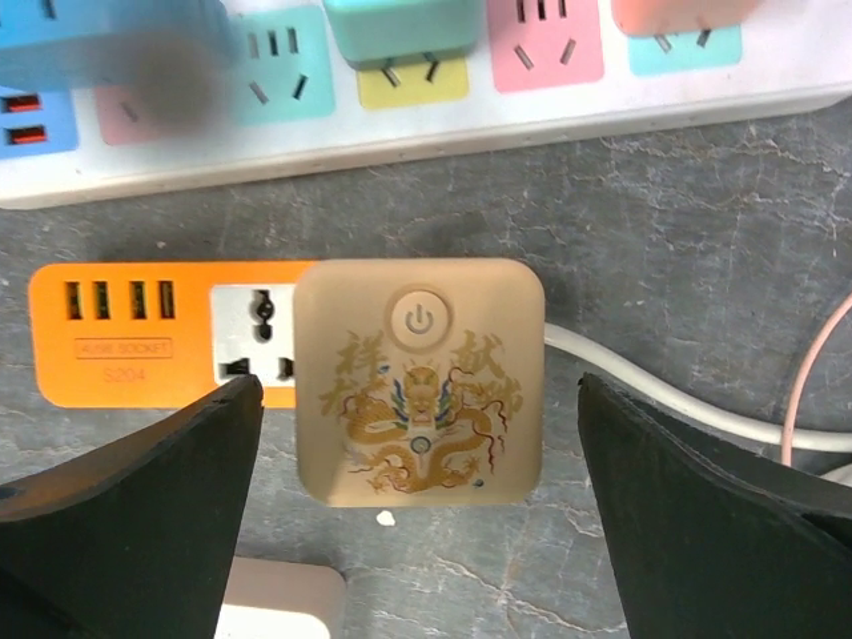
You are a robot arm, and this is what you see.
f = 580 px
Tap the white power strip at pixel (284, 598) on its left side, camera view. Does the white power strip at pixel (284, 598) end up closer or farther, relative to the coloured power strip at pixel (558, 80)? closer
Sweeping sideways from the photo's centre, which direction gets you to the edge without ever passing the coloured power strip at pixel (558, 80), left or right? left
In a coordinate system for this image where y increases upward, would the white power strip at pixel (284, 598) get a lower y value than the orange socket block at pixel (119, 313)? yes
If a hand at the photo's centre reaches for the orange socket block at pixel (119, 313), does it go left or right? left
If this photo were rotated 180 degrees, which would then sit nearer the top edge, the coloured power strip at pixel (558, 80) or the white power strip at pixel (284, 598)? the white power strip
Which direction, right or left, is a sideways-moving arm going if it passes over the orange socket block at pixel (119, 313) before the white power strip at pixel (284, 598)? right
